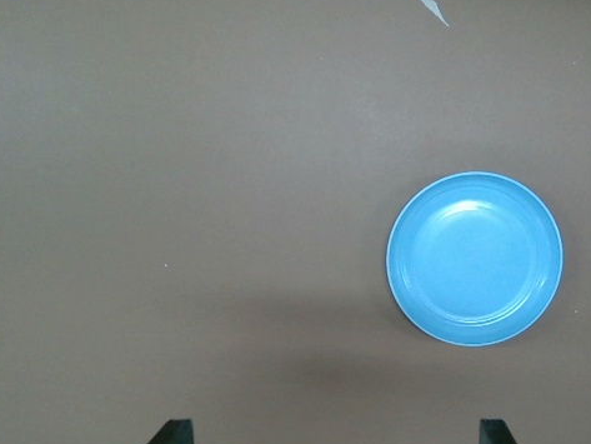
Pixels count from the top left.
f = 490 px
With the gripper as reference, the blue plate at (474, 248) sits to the right.
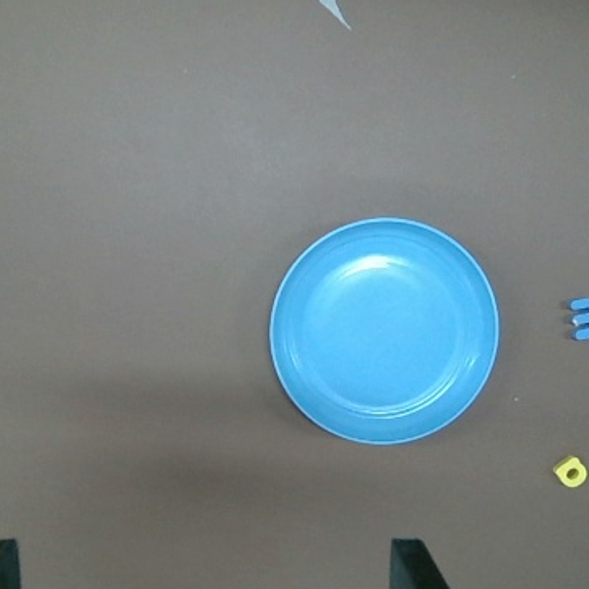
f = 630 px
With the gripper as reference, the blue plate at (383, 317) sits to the right.
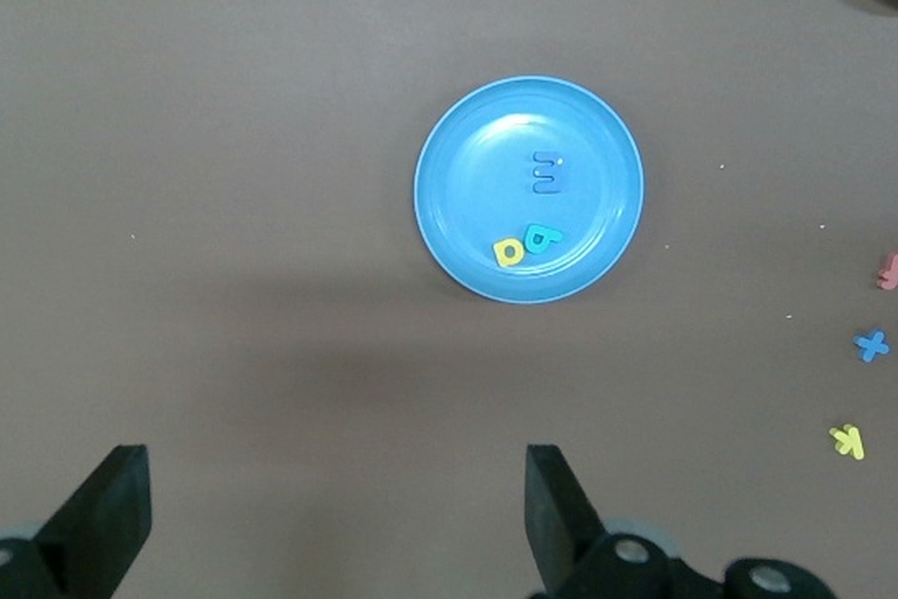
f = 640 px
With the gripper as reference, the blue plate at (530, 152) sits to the right.
